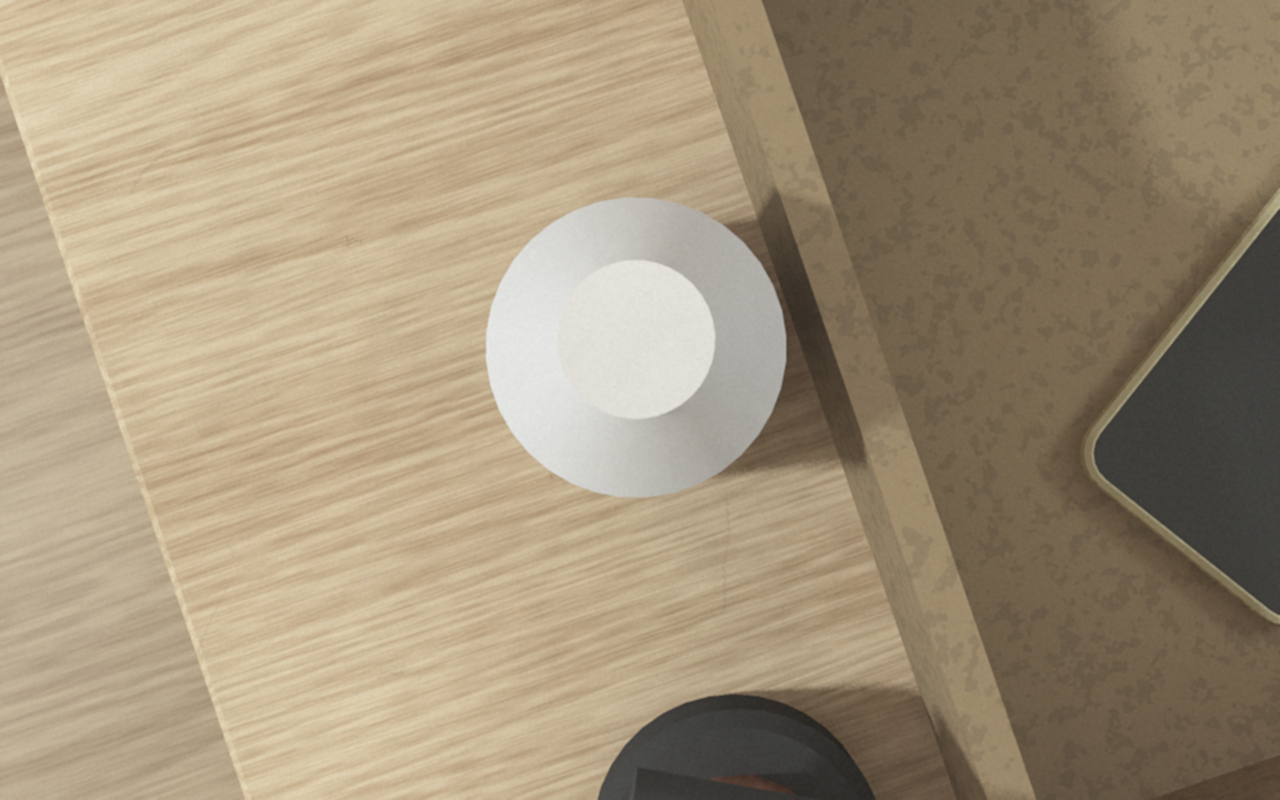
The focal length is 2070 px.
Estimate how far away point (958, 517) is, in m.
0.526
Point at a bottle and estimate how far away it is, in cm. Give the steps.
Position in the image: (636, 347)
Opposite edges: (486, 347), (785, 347)
Size in the image = 785 - 486 = 299 px
Actual size ~ 6.2 cm
Depth = focal length * actual size / size in the image = 2070 * 6.2 / 299 = 42.9 cm
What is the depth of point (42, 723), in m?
1.133
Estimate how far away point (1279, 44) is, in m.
0.527
